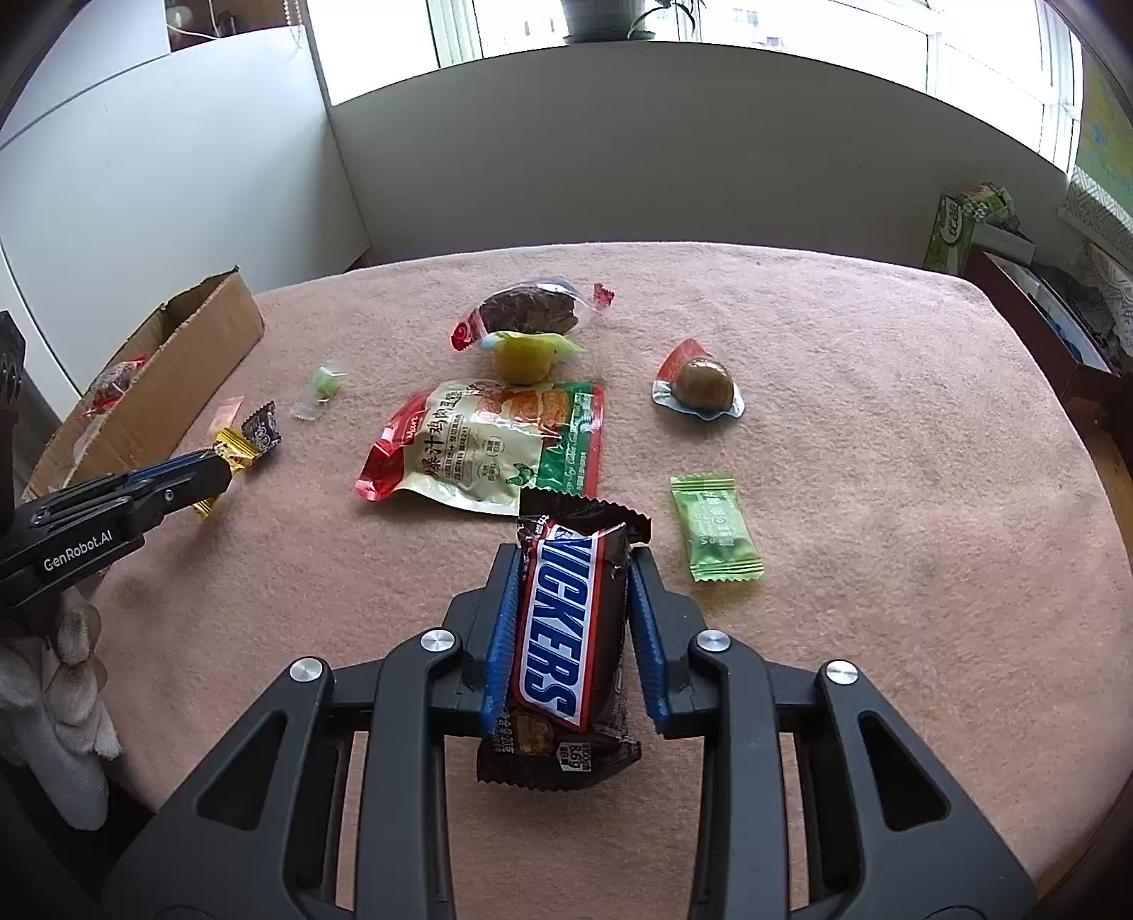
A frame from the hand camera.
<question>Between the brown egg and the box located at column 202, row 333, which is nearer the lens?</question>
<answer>the brown egg</answer>
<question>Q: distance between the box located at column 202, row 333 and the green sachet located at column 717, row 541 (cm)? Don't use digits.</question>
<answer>thirty-five centimetres</answer>
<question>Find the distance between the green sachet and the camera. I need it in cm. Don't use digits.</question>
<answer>thirteen centimetres</answer>
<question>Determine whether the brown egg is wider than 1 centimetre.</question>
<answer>yes</answer>
